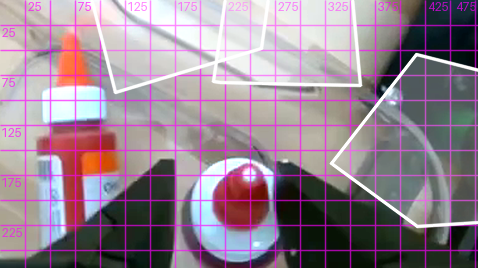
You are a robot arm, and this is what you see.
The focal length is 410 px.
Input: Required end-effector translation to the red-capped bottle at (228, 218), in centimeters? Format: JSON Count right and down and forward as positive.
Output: {"right_cm": 0, "down_cm": 1, "forward_cm": 0}
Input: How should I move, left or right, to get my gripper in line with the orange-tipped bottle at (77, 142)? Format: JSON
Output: {"estimate": "left"}
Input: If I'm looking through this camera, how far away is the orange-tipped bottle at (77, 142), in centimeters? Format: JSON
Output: {"estimate_cm": 17}
